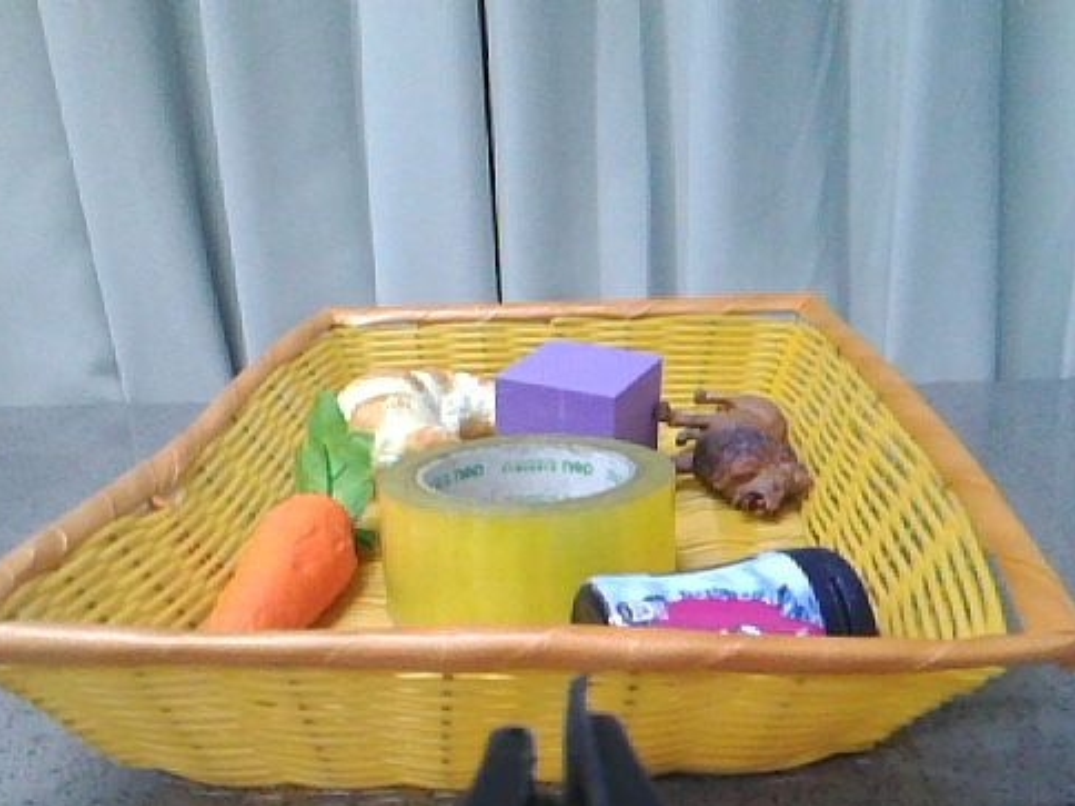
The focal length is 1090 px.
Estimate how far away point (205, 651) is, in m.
0.259
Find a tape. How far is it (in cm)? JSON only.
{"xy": [496, 522], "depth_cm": 35.7}
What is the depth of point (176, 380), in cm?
79.9
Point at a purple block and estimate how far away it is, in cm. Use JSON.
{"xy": [576, 387], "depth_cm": 48.2}
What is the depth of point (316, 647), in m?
0.258
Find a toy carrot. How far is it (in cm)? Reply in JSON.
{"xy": [294, 567], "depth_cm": 38.7}
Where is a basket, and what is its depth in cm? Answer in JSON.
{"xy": [196, 693], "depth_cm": 27.3}
